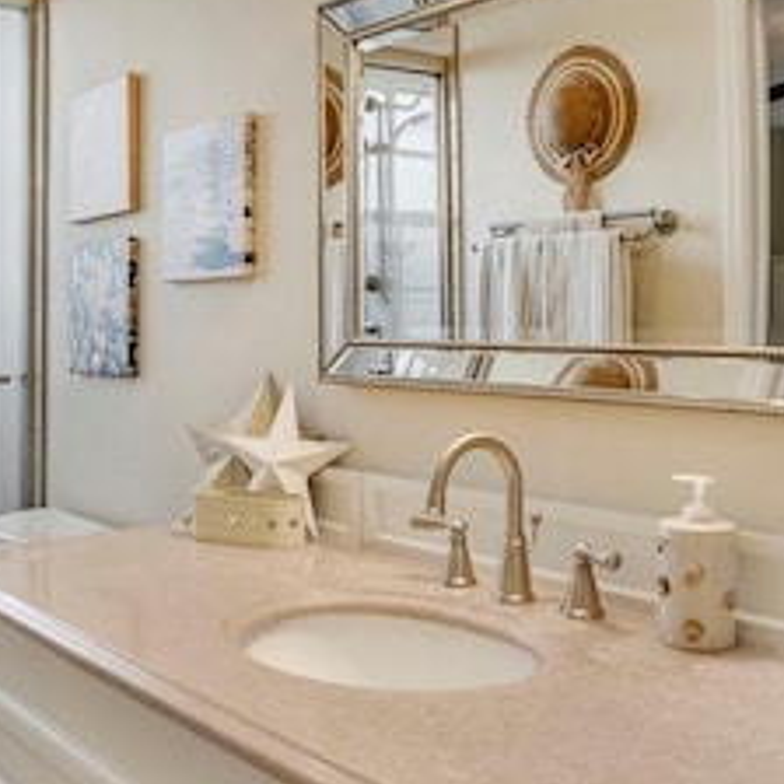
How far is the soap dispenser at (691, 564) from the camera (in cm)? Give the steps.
Opposite edges: (697, 473), (697, 653)
Actual size ≈ 19.1 cm
Size in pixels = 653 − 473 = 180 px
Focal length ≈ 1030 px
Depth = focal length × actual size ÷ size in pixels = 1030 × 19.1 ÷ 180 = 109.3 cm
